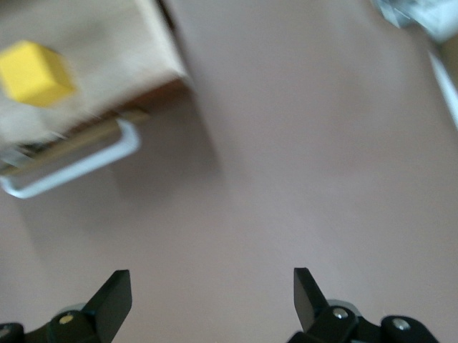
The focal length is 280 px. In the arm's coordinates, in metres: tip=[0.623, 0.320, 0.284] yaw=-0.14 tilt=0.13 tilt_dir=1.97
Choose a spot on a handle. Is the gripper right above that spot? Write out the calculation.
Handle: at (79, 167)
Going straight down, the gripper lands at: (234, 208)
Error right in the image ≈ -0.173 m
Error up in the image ≈ 0.066 m
Image right, in the arm's axes = (cos(yaw), sin(yaw)) = (cos(-0.14), sin(-0.14)) = (0.990, -0.140)
Image up, in the arm's axes = (-sin(yaw), cos(yaw)) = (0.140, 0.990)
Move = error right × image right + error up × image up = -0.173 × (0.990, -0.140) + 0.066 × (0.140, 0.990) = (-0.162, 0.090) m
New position = tip + move = (0.623, 0.320) + (-0.162, 0.090) = (0.461, 0.410) m
Distance to move = √((-0.162)² + 0.090²) = 0.185 m
Lined up (within 0.02 m)? 0.185 ≥ 0.02, so no
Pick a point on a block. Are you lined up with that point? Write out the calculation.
Block: at (33, 71)
Going straight down, the gripper lands at: (234, 208)
Error right in the image ≈ -0.189 m
Error up in the image ≈ 0.161 m
Image right, in the arm's axes = (cos(yaw), sin(yaw)) = (cos(-0.14), sin(-0.14)) = (0.990, -0.140)
Image up, in the arm's axes = (-sin(yaw), cos(yaw)) = (0.140, 0.990)
Move = error right × image right + error up × image up = -0.189 × (0.990, -0.140) + 0.161 × (0.140, 0.990) = (-0.165, 0.186) m
New position = tip + move = (0.623, 0.320) + (-0.165, 0.186) = (0.458, 0.506) m
Distance to move = √((-0.165)² + 0.186²) = 0.249 m
Lined up (within 0.02 m)? 0.249 ≥ 0.02, so no
